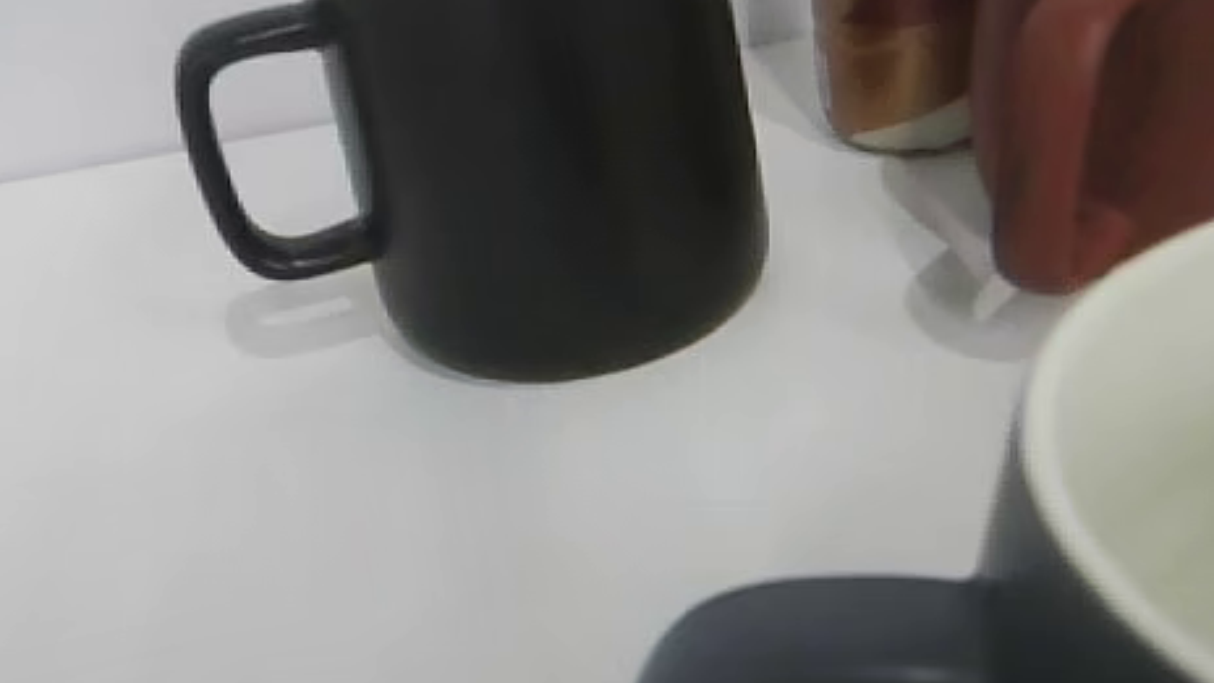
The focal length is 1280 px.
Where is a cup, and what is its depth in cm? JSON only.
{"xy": [537, 95], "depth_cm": 23.6}
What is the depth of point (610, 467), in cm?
24.3
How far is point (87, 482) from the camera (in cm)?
26.1
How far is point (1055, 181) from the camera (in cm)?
22.6
